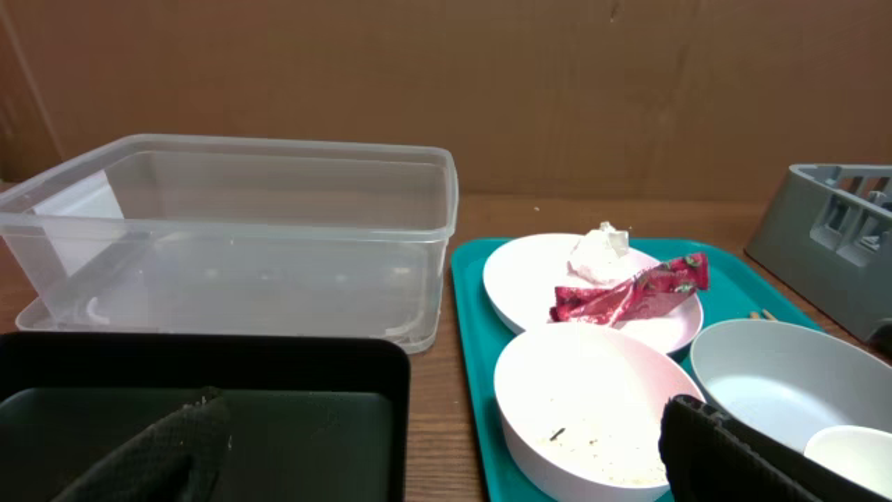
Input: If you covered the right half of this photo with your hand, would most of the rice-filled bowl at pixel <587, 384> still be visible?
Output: no
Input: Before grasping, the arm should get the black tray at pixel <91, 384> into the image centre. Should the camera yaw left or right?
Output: left
